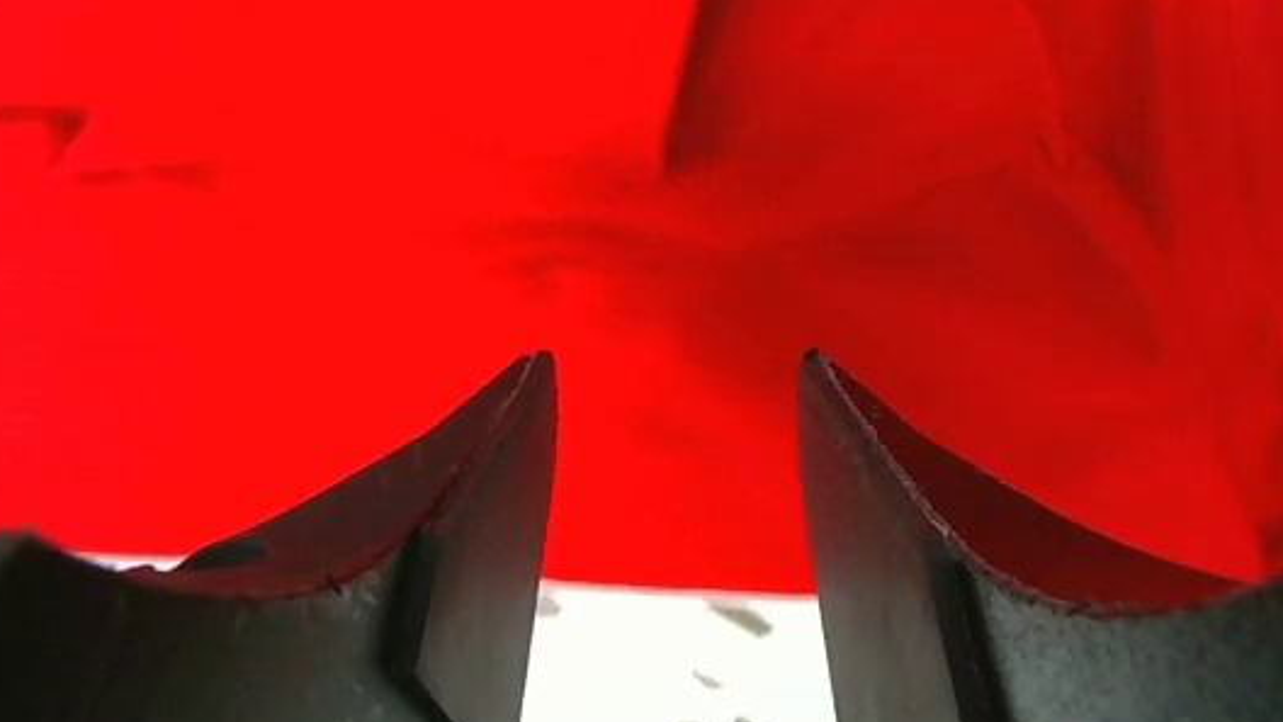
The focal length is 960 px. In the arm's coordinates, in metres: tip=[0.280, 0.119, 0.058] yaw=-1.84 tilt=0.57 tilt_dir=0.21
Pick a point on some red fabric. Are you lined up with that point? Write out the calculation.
Red fabric: at (375, 32)
Where the gripper would land: (734, 286)
Gap right in the picture ≈ -0.070 m
Gap up in the picture ≈ 0.046 m
Picture right, in the arm's axes = (cos(yaw), sin(yaw)) = (cos(-1.84), sin(-1.84)) = (-0.266, -0.964)
Picture up, in the arm's axes = (-sin(yaw), cos(yaw)) = (0.964, -0.266)
Move = gap right × picture right + gap up × picture up = -0.070 × (-0.266, -0.964) + 0.046 × (0.964, -0.266) = (0.063, 0.055) m
Goal = tip + move = (0.280, 0.119) + (0.063, 0.055) = (0.343, 0.174) m
Length of the move = √(0.063² + 0.055²) = 0.084 m
Lined up (within 0.02 m)? 0.084 ≥ 0.02, so no
